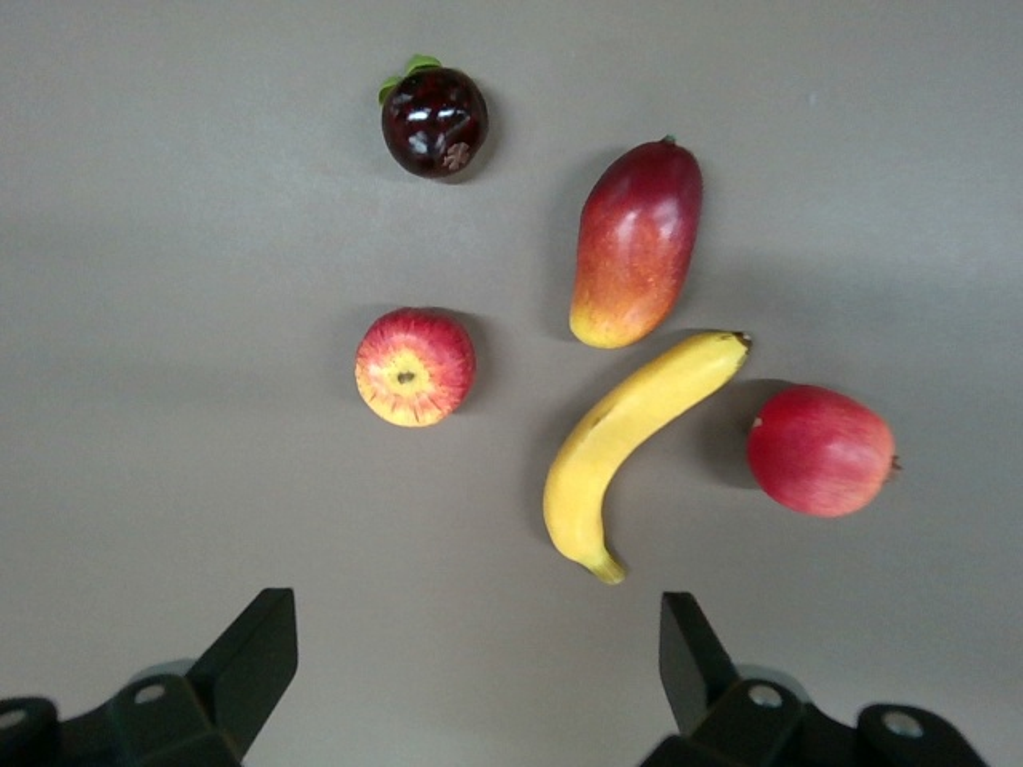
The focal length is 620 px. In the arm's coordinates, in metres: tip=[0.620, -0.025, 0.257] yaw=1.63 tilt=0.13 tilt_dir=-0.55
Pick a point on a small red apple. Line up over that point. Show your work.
Small red apple: pixel (413, 365)
Spot straight below the gripper: (531, 404)
Error right in the image ≈ -0.064 m
Error up in the image ≈ 0.038 m
Image right, in the arm's axes = (cos(yaw), sin(yaw)) = (cos(1.63), sin(1.63)) = (-0.059, 0.998)
Image up, in the arm's axes = (-sin(yaw), cos(yaw)) = (-0.998, -0.059)
Move = error right · image right + error up · image up = -0.064 · (-0.059, 0.998) + 0.038 · (-0.998, -0.059) = (-0.034, -0.066) m
Goal = tip + move = (0.620, -0.025) + (-0.034, -0.066) = (0.586, -0.091) m
Distance to move = √((-0.034)² + (-0.066)²) = 0.074 m
Lined up before moving (within 0.02 m)? 0.074 ≥ 0.02, so no
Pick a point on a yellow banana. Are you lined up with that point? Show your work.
Yellow banana: pixel (632, 446)
Spot straight below the gripper: (531, 404)
Error right in the image ≈ 0.065 m
Error up in the image ≈ -0.020 m
Image right, in the arm's axes = (cos(yaw), sin(yaw)) = (cos(1.63), sin(1.63)) = (-0.059, 0.998)
Image up, in the arm's axes = (-sin(yaw), cos(yaw)) = (-0.998, -0.059)
Move = error right · image right + error up · image up = 0.065 · (-0.059, 0.998) + (-0.020) · (-0.998, -0.059) = (0.016, 0.066) m
Goal = tip + move = (0.620, -0.025) + (0.016, 0.066) = (0.636, 0.041) m
Distance to move = √(0.016² + 0.066²) = 0.068 m
Lined up (within 0.02 m)? 0.068 ≥ 0.02, so no
